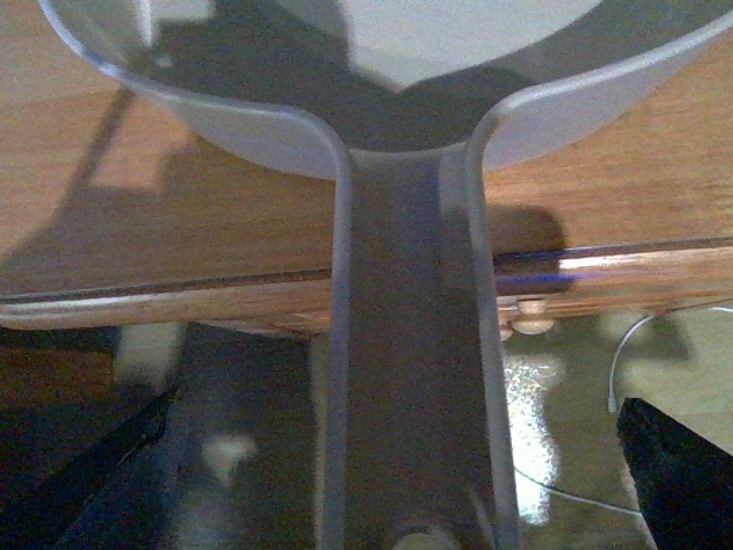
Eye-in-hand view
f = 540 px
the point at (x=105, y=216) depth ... 0.186 m
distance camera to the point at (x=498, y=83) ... 0.180 m
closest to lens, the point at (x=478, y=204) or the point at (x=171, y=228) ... the point at (x=478, y=204)
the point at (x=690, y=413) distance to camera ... 0.597 m
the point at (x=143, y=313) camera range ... 0.182 m
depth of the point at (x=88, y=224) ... 0.186 m
